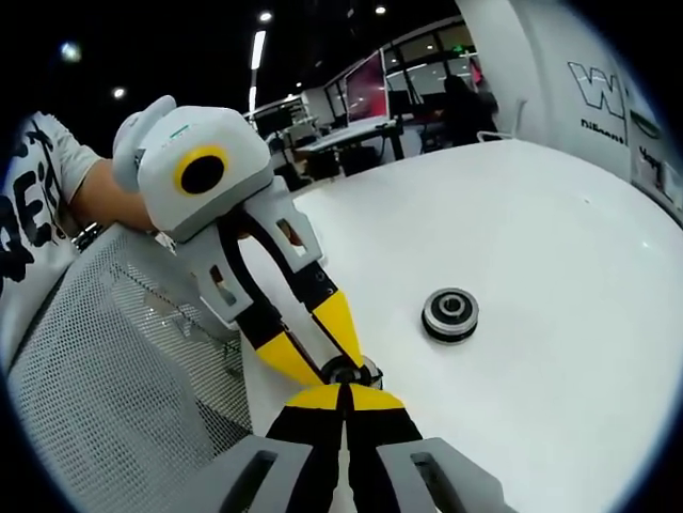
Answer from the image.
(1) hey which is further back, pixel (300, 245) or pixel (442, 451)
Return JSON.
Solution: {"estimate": "pixel (300, 245)"}
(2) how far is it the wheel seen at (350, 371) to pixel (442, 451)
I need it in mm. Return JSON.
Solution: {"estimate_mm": 92}
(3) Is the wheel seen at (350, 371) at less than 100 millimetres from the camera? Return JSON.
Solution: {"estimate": false}
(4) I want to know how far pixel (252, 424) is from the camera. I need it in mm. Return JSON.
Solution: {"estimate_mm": 134}
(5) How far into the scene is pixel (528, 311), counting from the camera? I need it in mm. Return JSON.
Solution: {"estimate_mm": 141}
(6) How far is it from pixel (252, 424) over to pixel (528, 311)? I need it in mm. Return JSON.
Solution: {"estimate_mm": 240}
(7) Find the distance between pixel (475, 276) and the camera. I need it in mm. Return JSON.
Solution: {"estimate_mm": 190}
